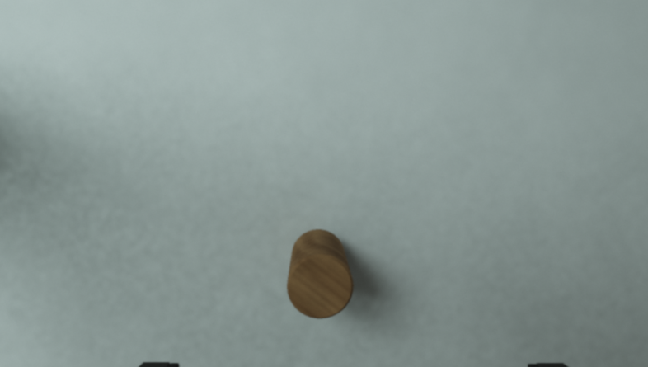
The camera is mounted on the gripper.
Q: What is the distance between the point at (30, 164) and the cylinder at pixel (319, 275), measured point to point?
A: 0.207 meters.
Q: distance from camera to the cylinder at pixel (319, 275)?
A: 0.244 meters.
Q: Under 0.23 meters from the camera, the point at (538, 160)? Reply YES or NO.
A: NO.
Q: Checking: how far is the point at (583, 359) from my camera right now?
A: 0.324 meters.
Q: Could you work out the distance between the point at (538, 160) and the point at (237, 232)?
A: 0.208 meters.
